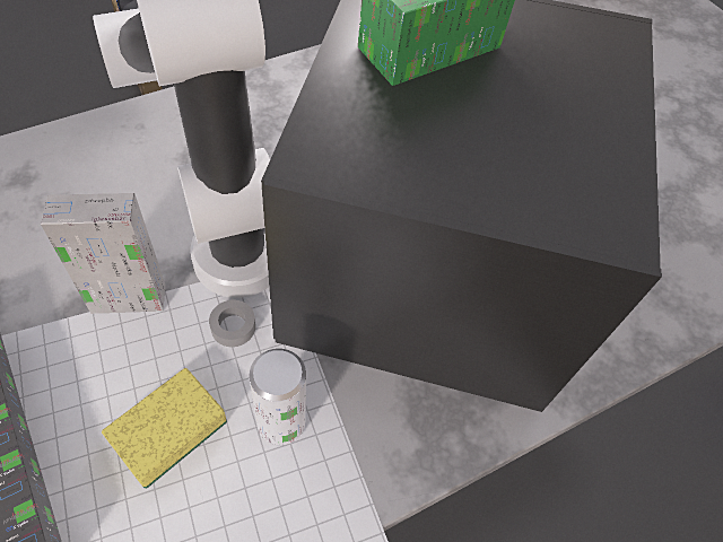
[INFO] pixel (366,123) distance from viewpoint: 0.554 m
[INFO] pixel (278,324) depth estimate: 0.700 m
[INFO] the sponge near (165,427) or pixel (342,236) in front: pixel (342,236)
[INFO] depth reading for pixel (453,387): 0.723 m
[INFO] distance pixel (278,324) to the box near (105,251): 0.201 m
[INFO] camera-to-pixel (461,44) distance: 0.591 m
[INFO] depth to the box near (105,251): 0.638 m
